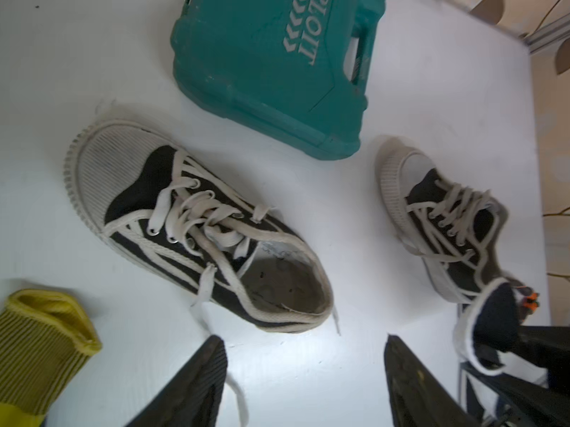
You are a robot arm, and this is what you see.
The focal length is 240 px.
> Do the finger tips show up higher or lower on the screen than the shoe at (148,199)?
lower
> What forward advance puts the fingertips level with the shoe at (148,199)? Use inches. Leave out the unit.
4.0
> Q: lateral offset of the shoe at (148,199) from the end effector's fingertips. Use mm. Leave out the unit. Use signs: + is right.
-118
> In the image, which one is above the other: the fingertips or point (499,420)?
the fingertips
